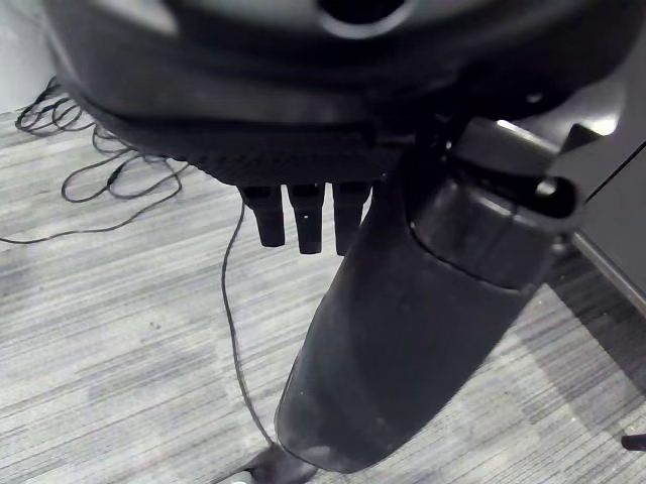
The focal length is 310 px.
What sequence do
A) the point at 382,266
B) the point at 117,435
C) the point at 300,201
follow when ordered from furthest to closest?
the point at 117,435 > the point at 300,201 > the point at 382,266

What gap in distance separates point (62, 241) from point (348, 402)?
952 millimetres

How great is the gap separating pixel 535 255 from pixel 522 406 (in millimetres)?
739

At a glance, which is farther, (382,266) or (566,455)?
(566,455)

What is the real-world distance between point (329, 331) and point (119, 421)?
2.185 ft

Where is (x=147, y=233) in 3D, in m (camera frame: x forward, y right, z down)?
(0.779, -0.490, -0.058)

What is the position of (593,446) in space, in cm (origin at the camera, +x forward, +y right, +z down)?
(60.0, 50.3, 37.7)

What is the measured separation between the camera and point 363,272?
72 mm

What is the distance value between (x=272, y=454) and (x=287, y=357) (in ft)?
0.574

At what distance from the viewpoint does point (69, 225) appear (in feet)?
2.592

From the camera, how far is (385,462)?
0.565 meters

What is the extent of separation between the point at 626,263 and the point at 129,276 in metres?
0.925

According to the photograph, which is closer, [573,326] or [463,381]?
[463,381]

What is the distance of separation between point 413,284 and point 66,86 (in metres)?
0.074

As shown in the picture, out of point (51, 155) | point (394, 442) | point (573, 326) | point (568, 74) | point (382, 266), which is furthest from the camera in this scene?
point (51, 155)

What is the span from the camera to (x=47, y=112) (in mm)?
1037

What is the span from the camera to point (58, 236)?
764mm

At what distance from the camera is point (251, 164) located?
7.4 cm

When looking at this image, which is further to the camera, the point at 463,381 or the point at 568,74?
the point at 463,381

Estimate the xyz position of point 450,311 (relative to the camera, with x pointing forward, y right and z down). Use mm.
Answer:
(65, 24, 12)

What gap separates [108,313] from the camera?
0.653 meters

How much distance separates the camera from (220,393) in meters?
0.589

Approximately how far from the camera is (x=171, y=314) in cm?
66.4
